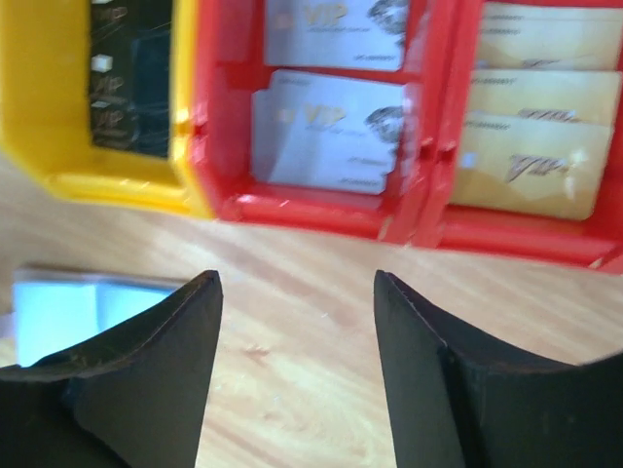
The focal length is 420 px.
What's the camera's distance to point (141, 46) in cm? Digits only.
27.1

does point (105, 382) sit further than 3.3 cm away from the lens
Yes.

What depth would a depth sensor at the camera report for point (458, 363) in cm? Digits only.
7.1

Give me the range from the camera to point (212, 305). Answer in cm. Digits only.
13.4

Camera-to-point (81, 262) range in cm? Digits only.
32.2

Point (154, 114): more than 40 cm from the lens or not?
No.

